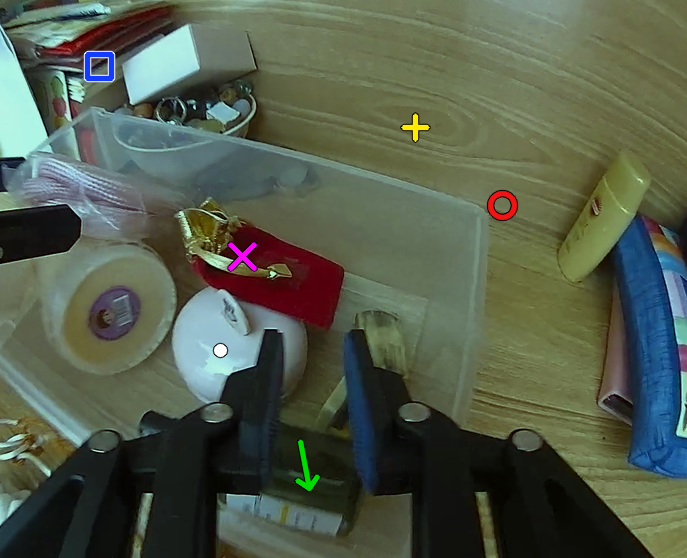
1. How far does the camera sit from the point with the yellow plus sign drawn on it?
256 millimeters.
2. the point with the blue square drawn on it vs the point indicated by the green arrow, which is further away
The point with the blue square drawn on it.
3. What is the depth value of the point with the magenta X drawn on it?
169 millimeters.
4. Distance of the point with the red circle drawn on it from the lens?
279 millimeters.
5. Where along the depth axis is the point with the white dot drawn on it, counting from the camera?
145 millimeters.
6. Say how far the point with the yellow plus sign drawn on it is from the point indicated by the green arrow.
240 millimeters.
